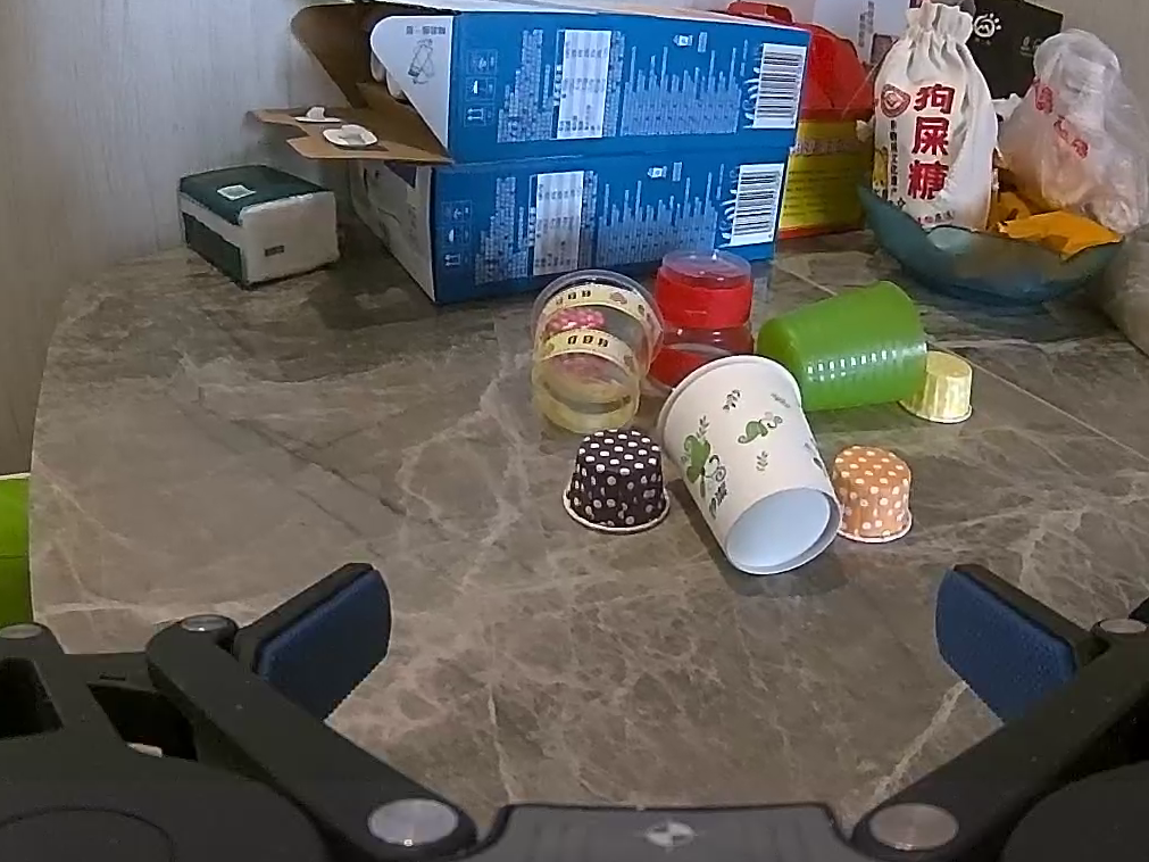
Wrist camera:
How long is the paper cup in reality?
10.1 centimeters.
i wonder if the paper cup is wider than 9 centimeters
No.
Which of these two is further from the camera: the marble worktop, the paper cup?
The marble worktop.
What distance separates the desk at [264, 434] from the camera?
42.6 centimeters.
